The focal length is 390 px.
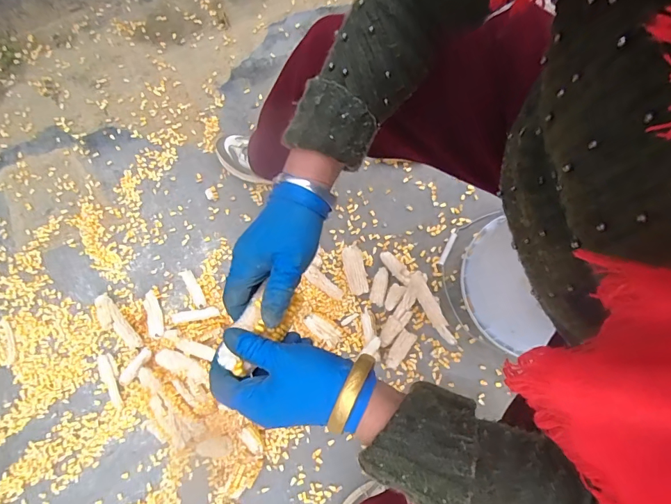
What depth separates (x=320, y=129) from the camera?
0.321 metres

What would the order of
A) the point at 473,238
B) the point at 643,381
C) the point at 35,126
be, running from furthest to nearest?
the point at 35,126, the point at 473,238, the point at 643,381

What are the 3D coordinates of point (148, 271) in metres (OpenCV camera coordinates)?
(-0.403, 0.042, 0.866)

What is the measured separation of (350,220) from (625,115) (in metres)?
0.678

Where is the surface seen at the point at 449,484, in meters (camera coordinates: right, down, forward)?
(0.075, 0.151, 0.254)

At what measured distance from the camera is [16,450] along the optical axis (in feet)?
2.570

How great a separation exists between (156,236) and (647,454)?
908 mm

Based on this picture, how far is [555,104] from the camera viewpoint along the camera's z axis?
24.4 centimetres

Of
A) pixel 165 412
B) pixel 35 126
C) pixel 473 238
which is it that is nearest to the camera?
pixel 165 412

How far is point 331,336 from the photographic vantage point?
2.574ft

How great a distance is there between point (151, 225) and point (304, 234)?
0.694m

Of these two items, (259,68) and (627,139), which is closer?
(627,139)

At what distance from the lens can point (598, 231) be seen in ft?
0.746

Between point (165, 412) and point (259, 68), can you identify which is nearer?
point (165, 412)

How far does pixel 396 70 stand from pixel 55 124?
39.16 inches

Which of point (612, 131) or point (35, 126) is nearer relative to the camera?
point (612, 131)

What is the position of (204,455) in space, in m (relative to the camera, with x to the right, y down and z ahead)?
(-0.247, 0.385, 0.754)

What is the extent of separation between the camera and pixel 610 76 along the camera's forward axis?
192mm

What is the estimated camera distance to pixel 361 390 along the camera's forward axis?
0.939ft

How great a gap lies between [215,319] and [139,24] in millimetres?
812

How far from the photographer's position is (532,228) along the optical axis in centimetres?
34.1

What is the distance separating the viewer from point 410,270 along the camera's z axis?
0.831 metres

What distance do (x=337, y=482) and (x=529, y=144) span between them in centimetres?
67.9
